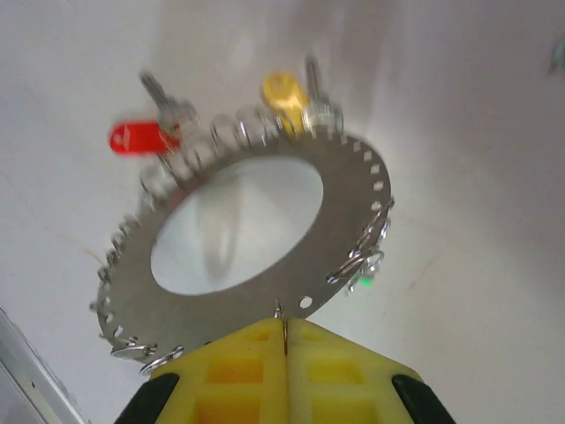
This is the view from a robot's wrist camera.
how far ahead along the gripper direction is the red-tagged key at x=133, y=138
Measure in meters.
Around 0.148 m.
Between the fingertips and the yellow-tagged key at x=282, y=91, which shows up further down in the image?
The fingertips.
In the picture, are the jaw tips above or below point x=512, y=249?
Below.
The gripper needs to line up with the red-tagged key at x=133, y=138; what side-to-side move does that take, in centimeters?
Left: 9.6 cm.
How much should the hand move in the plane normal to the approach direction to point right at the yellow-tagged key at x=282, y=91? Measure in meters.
Left: 0.002 m / up: 0.043 m.
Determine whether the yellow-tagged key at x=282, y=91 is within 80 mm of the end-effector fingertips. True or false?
False.
